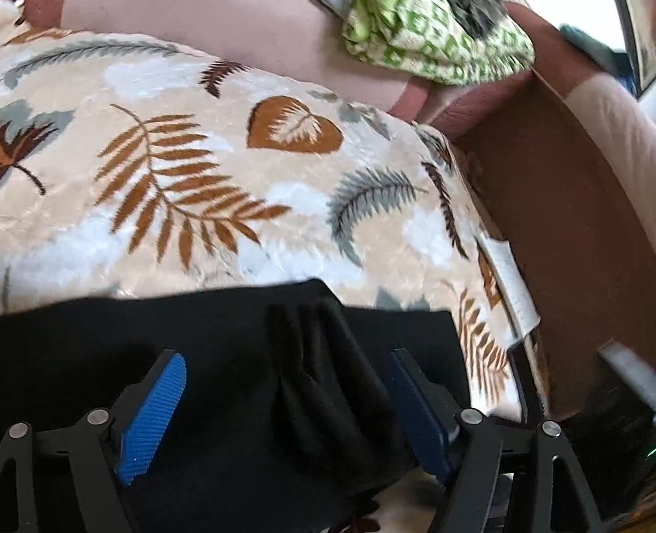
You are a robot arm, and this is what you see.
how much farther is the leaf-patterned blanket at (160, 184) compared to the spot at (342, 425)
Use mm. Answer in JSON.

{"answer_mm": 49}

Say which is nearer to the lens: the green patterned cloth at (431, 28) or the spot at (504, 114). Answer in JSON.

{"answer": "green patterned cloth at (431, 28)"}

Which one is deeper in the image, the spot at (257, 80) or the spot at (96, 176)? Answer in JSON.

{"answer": "spot at (257, 80)"}

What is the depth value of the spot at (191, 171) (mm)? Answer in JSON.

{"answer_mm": 214}

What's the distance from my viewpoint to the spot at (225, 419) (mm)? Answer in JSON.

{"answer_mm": 130}

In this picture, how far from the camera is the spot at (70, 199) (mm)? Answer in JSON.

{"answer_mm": 143}

